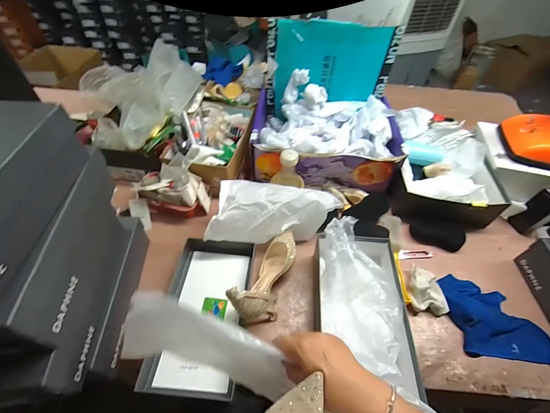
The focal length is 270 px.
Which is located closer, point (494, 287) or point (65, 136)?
point (65, 136)

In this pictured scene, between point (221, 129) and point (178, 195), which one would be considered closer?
point (178, 195)

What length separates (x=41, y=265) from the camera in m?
0.33

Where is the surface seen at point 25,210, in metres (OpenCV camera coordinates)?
(-0.293, 0.004, 0.319)

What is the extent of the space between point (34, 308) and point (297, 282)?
17.83 inches

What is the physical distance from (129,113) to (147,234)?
13.75 inches

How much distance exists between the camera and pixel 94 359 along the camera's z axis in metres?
0.43

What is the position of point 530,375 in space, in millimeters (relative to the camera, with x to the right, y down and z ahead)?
(478, 315, 509)

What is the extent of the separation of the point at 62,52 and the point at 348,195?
216.4 cm

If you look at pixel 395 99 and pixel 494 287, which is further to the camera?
pixel 395 99

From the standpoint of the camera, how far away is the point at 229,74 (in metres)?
0.98

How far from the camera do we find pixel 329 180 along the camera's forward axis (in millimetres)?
750

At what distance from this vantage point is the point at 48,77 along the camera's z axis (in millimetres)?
1528

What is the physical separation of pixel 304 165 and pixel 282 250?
232mm

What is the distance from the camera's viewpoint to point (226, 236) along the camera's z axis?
0.61m

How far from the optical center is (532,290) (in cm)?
60.9

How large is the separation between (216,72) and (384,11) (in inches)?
22.08

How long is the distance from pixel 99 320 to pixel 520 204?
3.149 feet

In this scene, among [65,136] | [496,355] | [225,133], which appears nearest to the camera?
[65,136]

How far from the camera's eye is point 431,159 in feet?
2.56

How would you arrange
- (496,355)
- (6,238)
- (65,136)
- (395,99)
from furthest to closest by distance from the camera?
(395,99) > (496,355) > (65,136) > (6,238)

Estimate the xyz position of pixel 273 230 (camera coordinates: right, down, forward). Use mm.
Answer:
(-4, 53, 613)

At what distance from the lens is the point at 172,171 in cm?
69.5
